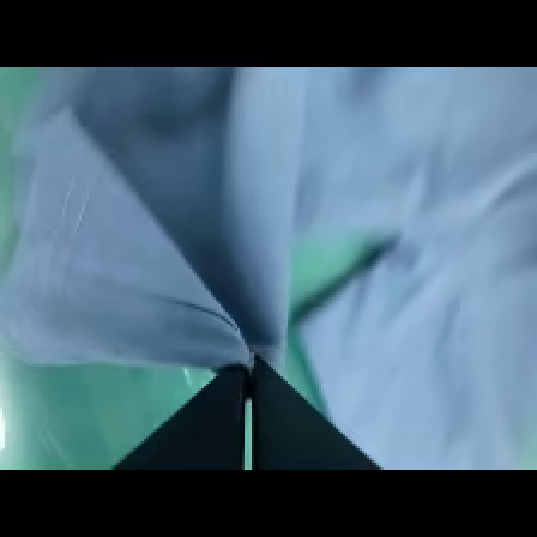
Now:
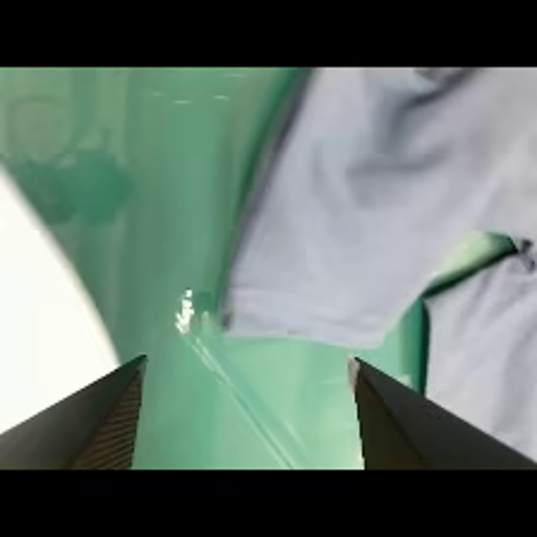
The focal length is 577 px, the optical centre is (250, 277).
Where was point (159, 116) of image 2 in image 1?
out of view
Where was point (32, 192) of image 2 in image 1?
out of view
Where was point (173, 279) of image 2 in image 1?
out of view
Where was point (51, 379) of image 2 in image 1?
out of view
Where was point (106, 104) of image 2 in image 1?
out of view
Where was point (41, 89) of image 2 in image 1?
out of view
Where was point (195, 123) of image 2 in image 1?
out of view
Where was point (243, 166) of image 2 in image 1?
out of view
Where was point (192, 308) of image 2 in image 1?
out of view
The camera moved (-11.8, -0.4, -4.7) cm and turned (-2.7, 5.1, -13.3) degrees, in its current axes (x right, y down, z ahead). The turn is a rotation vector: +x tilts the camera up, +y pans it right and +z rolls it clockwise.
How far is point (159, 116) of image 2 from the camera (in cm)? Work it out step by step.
Match in image 1: out of view, so can't triangulate
Estimated depth ≈ 26.0 cm
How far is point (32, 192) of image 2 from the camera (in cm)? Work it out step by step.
Match in image 1: out of view, so can't triangulate
Estimated depth ≈ 24.9 cm
